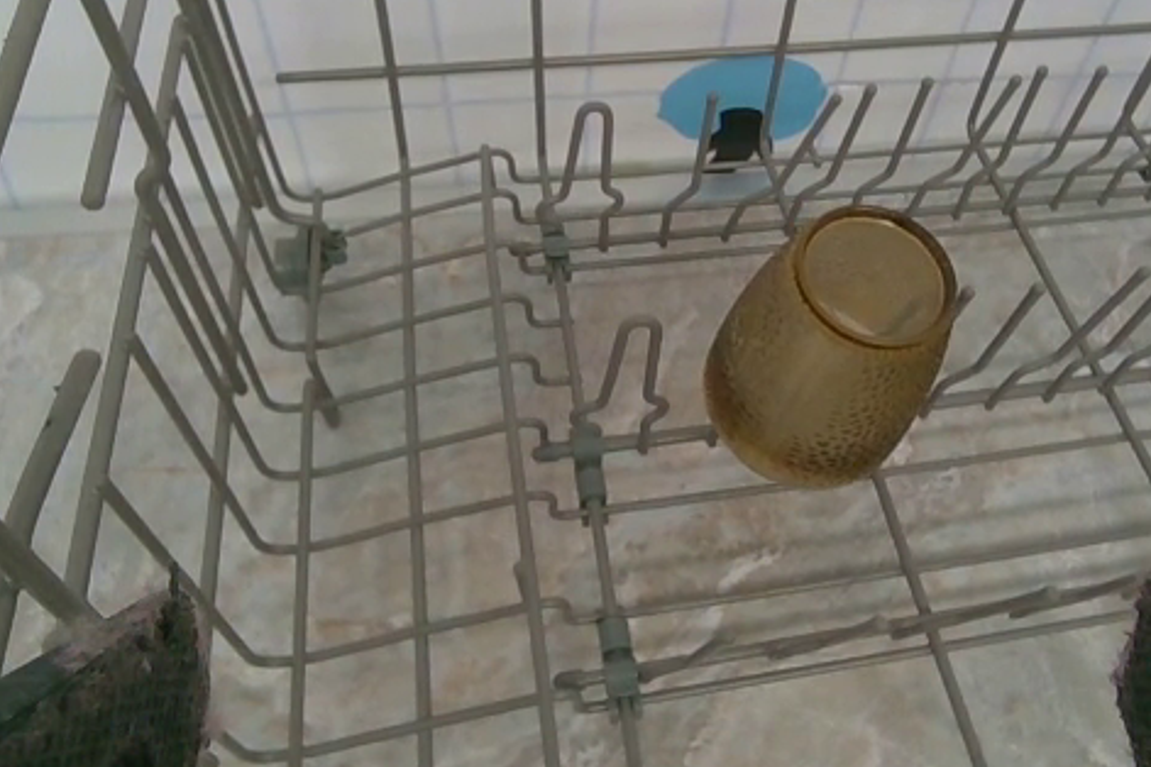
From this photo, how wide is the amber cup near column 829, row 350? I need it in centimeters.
My estimate is 6.4 cm.
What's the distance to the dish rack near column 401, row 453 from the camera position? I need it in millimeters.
393 mm or so.
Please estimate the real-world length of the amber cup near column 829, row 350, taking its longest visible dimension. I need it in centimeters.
9.4 cm.
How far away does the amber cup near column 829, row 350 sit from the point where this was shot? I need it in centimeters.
Around 27.9 cm.
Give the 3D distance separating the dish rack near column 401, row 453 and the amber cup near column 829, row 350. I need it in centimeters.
Somewhere around 19.8 cm.
